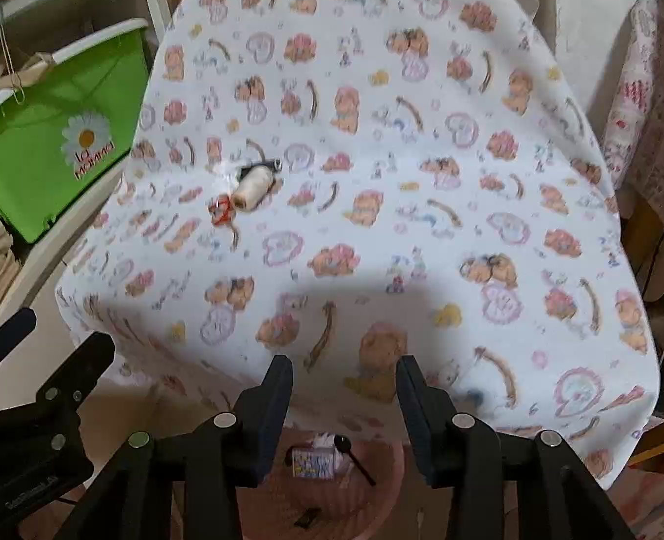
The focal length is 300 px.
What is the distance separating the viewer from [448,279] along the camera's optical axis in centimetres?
17.0

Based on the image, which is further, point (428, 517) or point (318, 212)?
point (428, 517)

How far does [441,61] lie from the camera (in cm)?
21.2

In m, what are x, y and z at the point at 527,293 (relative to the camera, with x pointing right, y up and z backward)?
(0.115, -0.012, -0.151)

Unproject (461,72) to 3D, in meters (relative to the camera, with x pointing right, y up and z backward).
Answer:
(0.115, 0.182, -0.213)

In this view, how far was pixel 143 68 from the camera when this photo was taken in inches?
16.85

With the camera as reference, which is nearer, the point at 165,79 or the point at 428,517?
the point at 165,79

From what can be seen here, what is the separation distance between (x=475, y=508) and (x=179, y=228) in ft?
0.98

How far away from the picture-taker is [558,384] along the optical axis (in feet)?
0.36

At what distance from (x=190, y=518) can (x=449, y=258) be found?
0.602 ft

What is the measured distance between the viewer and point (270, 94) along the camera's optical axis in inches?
10.59

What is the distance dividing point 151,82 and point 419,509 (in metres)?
0.72

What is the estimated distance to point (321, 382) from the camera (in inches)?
5.78

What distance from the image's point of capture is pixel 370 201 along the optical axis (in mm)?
235

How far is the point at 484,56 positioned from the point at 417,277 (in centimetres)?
21.5

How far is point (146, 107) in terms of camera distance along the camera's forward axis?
10.78 inches

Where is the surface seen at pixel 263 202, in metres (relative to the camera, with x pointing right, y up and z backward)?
(-0.062, 0.061, -0.263)

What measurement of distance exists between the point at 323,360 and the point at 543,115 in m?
0.29

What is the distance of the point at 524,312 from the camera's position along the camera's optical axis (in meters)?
0.14

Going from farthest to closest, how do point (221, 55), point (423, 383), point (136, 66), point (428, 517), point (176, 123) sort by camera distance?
point (136, 66), point (428, 517), point (176, 123), point (221, 55), point (423, 383)

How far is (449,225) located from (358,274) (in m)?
0.08

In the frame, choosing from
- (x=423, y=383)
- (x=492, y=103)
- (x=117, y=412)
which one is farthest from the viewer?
(x=117, y=412)
